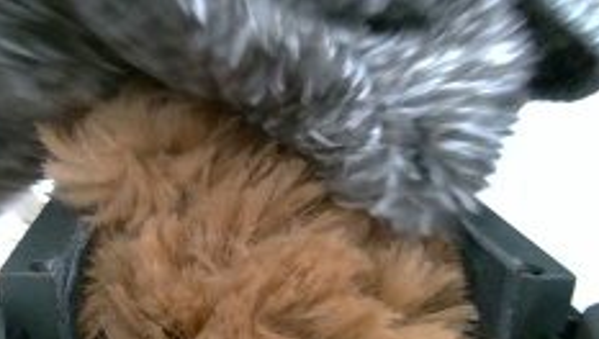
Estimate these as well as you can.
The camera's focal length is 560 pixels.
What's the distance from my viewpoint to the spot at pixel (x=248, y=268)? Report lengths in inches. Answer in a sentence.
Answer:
The spot at pixel (x=248, y=268) appears at a camera distance of 3 inches.
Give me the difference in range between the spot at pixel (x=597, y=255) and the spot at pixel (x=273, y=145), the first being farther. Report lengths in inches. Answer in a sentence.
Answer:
The distance from the camera to the spot at pixel (x=597, y=255) exceeds that to the spot at pixel (x=273, y=145) by 9 inches.
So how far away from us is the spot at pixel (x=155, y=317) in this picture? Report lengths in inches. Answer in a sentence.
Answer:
Looking through the camera, the spot at pixel (x=155, y=317) is about 3 inches away.
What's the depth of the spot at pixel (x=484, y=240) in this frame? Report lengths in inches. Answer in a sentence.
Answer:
The camera sees the spot at pixel (x=484, y=240) at a depth of 4 inches.
